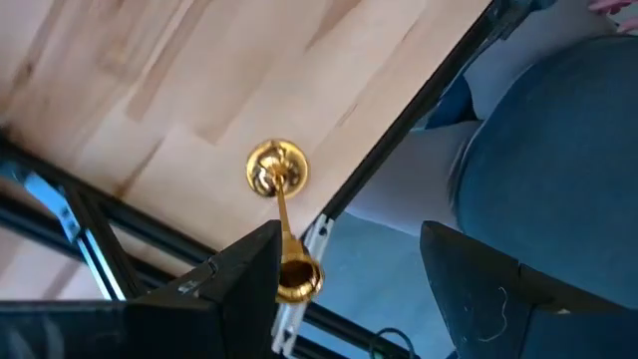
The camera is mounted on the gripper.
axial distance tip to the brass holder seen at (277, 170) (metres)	0.233
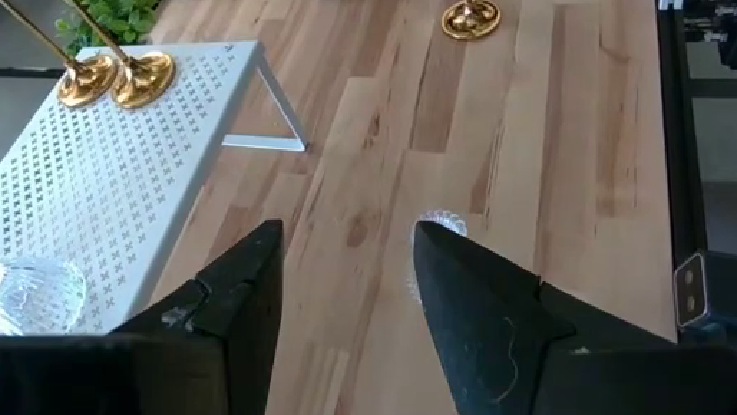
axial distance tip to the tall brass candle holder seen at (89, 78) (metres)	0.362
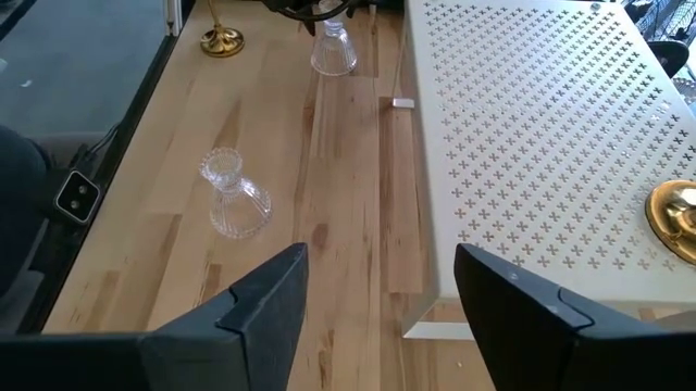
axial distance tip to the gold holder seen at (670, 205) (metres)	0.123
